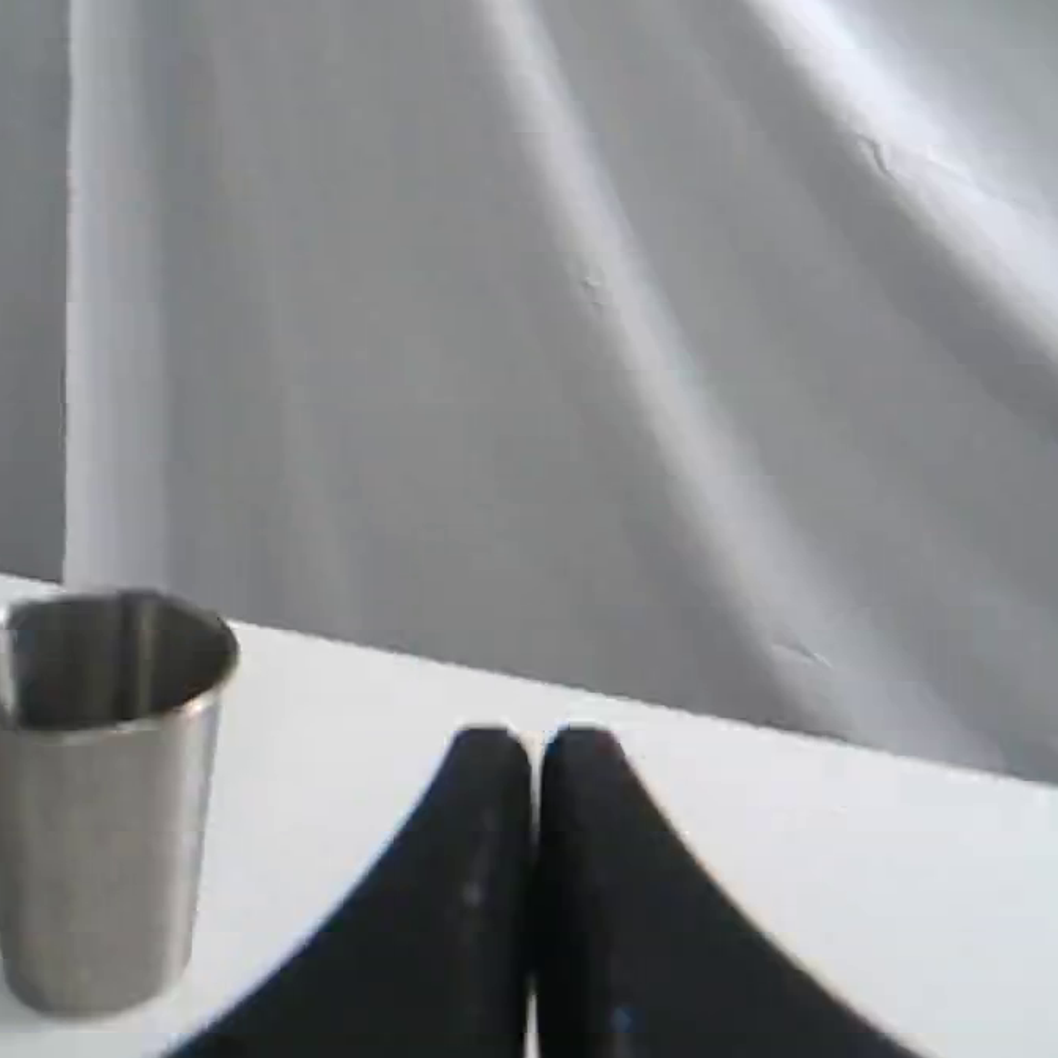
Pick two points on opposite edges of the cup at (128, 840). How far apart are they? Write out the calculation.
True span ≈ 13.7 cm
Endpoints: (70, 594), (163, 989)
Span in the image = √((163 − 70)² + (989 − 594)²) = 406 px
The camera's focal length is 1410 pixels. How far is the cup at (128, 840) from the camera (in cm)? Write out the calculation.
Depth = focal length × true span ÷ span in the image = 1410 × 13.7 ÷ 406 = 47.6 cm
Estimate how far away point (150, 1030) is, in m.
0.474
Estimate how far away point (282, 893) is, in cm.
54.9
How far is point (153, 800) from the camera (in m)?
0.432
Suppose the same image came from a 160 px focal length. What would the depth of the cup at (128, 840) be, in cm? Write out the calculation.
Depth = focal length × true span ÷ span in the image = 160 × 13.7 ÷ 406 = 5.4 cm
